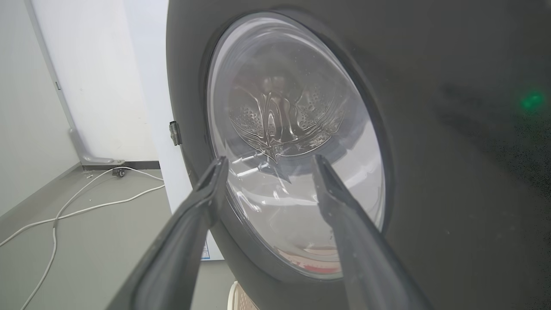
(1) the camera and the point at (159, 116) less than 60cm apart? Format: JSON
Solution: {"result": true}
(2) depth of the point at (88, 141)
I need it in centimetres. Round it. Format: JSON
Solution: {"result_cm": 105}
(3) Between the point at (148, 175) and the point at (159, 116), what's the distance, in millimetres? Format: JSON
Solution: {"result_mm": 820}
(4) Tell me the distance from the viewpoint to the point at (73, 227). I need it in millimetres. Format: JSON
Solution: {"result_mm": 778}
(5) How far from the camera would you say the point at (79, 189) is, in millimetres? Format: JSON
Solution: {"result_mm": 985}
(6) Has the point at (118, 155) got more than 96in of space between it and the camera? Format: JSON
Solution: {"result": false}
